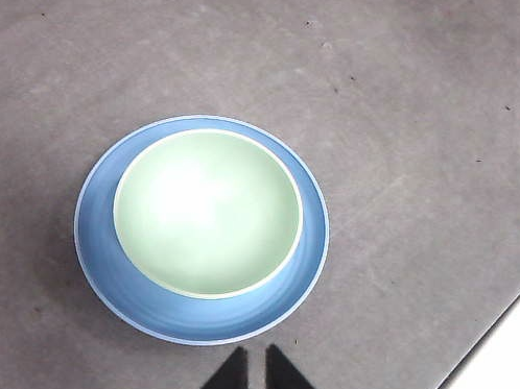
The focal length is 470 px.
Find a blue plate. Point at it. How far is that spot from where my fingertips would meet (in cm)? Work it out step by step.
Where the fingertips would meet: pixel (261, 360), depth: about 12.3 cm
Blue plate: pixel (169, 316), depth: about 36.3 cm
Ahead = object depth - fingertip depth = 36.3 - 12.3 = 24.0 cm
Right of the fingertips: about -6.8 cm
Down from the fingertips: about 2.4 cm
Distance = sqrt(ahead^2 + right^2 + down^2) = sqrt(24.0^2 + (-6.8)^2 + 2.4^2) = 25.1 cm
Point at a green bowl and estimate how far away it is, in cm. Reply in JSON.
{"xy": [209, 209], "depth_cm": 40.3}
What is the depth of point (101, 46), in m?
0.463
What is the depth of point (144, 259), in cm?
35.8
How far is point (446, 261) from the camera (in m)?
0.417
